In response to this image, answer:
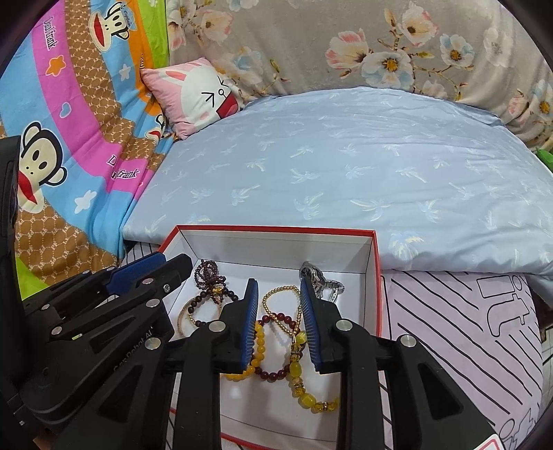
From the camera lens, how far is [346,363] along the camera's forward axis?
0.059 metres

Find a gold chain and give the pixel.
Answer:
(281, 294)

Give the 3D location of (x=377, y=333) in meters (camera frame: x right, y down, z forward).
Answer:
(0.064, 0.065, 0.117)

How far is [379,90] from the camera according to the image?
2.104ft

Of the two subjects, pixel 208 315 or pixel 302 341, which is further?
pixel 208 315

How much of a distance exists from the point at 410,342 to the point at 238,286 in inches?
7.97

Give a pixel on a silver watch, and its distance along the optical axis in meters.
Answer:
(323,282), 0.212 meters

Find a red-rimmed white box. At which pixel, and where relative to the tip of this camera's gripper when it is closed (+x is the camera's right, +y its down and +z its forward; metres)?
(276, 229), offset (-0.002, -0.040, 0.079)

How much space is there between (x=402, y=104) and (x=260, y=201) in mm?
672

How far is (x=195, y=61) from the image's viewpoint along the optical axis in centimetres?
65.4

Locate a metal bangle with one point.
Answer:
[181, 316]

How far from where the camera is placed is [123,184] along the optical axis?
0.389 meters

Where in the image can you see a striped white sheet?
[459, 322]

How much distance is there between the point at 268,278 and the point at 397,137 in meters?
0.404

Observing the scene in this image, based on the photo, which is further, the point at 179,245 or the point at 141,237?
the point at 141,237

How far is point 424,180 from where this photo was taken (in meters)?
0.263

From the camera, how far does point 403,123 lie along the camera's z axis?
0.450 metres

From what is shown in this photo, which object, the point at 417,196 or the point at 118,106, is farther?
the point at 118,106

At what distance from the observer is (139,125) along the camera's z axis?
0.526 meters

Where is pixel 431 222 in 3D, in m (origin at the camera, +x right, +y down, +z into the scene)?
(0.178, -0.012, 0.202)

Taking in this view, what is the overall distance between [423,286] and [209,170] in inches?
15.88

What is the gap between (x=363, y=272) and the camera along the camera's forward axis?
0.217 meters
